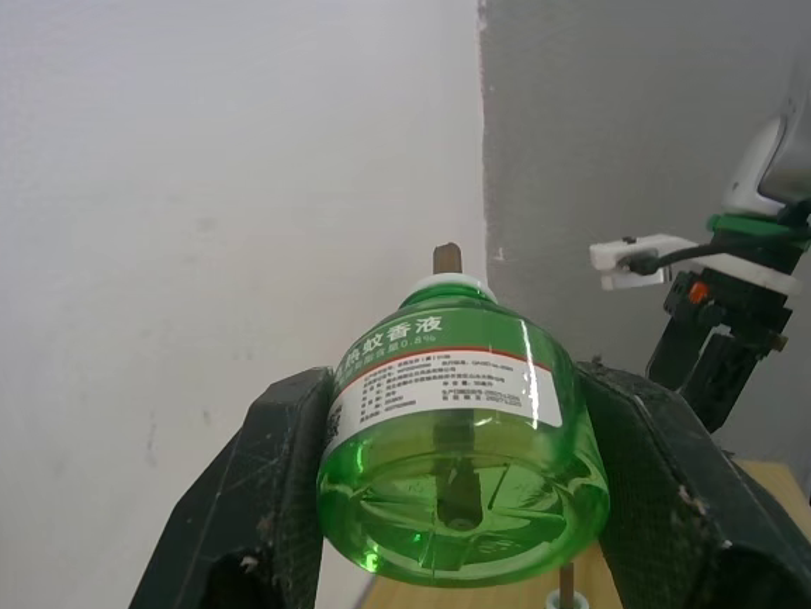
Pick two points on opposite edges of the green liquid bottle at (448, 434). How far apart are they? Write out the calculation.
Actual span ≈ 3.7 cm
Endpoints: (321, 466), (582, 401)
Span in pixels = √((582 - 321)² + (466 - 401)²) = 269 px
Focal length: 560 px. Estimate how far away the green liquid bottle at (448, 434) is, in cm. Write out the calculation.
Depth = focal length × actual span / span in pixels = 560 × 3.7 / 269 = 7.7 cm
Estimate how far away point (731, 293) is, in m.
0.286
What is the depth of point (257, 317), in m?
0.252
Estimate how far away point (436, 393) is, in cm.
7.0
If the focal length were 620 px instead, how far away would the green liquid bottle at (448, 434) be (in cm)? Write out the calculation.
Depth = focal length × actual span / span in pixels = 620 × 3.7 / 269 = 8.5 cm
